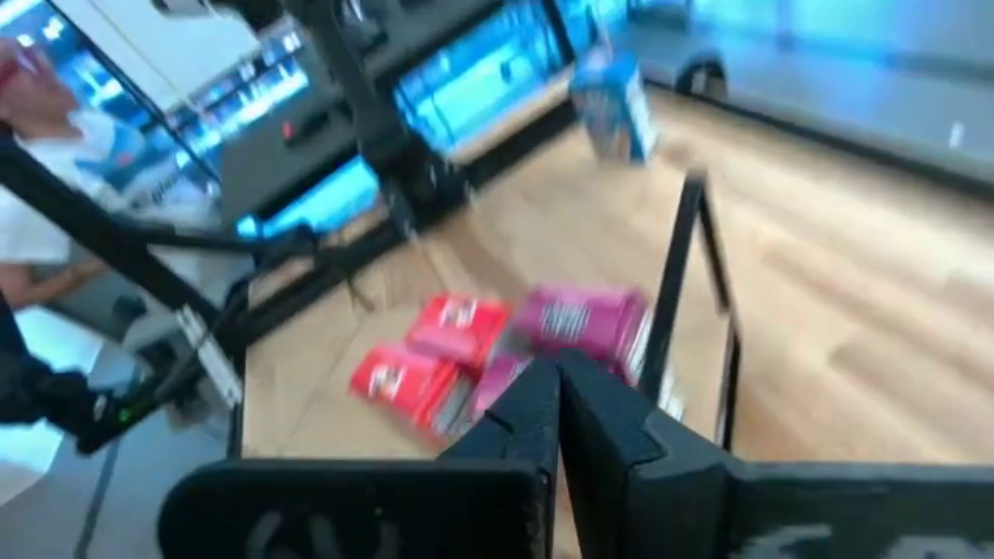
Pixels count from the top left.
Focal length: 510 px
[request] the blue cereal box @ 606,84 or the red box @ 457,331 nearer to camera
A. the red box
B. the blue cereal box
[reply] A
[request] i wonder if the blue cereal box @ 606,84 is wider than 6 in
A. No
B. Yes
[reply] A
